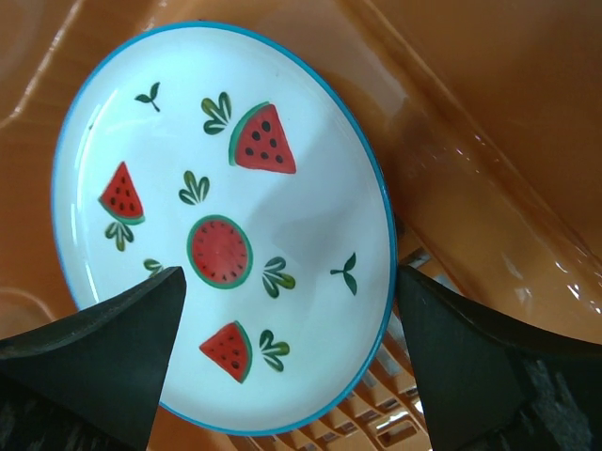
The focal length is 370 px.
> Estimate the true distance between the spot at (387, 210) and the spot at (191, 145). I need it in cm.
About 10.2 centimetres.
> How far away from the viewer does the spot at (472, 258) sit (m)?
I'd estimate 0.177 metres.
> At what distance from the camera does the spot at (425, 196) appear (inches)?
Looks like 7.0 inches.
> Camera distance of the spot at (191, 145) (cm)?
Looks like 18.4 centimetres.
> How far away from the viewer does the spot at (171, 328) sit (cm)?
Approximately 13.5 centimetres.
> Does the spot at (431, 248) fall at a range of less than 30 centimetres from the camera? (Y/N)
Y
